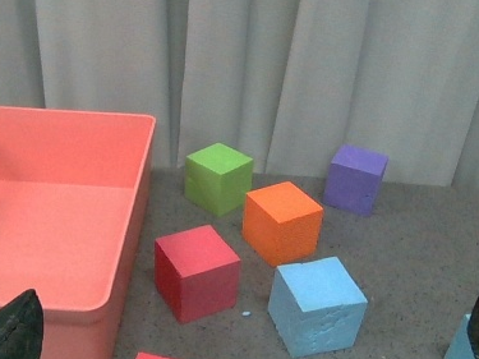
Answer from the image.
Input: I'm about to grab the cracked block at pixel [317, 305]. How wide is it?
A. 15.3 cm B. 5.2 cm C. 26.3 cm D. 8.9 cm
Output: D
